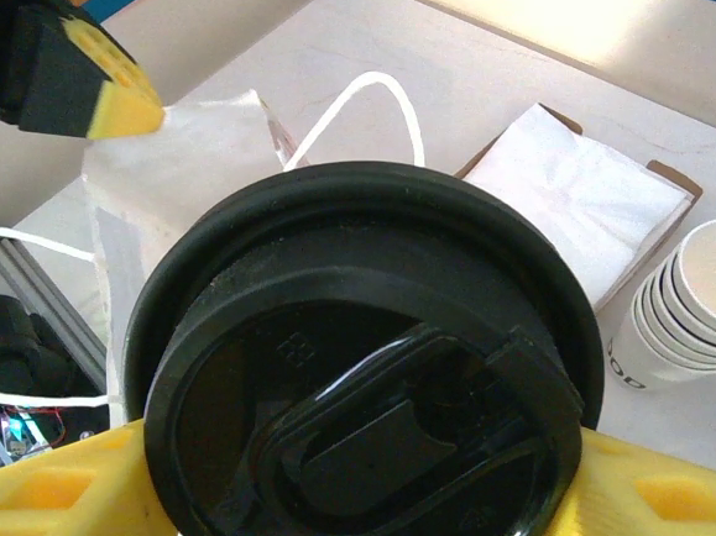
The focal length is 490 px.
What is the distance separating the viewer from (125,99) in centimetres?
25.4

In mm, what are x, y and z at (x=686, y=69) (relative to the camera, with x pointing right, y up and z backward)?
(408, 246, -604)

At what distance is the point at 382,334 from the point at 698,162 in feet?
2.19

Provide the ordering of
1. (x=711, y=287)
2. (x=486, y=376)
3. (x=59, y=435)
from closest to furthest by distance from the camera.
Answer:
(x=486, y=376) < (x=711, y=287) < (x=59, y=435)

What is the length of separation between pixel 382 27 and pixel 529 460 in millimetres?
823

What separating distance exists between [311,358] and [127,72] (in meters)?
0.26

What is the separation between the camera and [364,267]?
0.07 metres

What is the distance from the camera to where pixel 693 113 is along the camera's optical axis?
63.4cm

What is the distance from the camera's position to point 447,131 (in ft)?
2.16

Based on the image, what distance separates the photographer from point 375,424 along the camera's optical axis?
3.04 inches

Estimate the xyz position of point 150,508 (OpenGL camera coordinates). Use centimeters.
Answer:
(-3.4, -3.9, -7.7)

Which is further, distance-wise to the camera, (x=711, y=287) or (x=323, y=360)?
(x=711, y=287)

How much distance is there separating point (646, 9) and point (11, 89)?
2.181 ft

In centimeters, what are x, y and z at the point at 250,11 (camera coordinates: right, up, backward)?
(-18.6, 44.2, -83.5)

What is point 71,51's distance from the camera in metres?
0.24

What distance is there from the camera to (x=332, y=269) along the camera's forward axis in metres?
0.07

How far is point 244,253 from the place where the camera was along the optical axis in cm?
8.6

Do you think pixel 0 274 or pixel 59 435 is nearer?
pixel 59 435

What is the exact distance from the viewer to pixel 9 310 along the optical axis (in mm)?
462

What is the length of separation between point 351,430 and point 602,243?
49.5 cm

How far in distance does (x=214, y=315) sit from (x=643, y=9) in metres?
0.71

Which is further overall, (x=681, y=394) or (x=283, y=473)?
(x=681, y=394)

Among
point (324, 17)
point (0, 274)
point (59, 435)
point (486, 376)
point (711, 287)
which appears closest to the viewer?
point (486, 376)
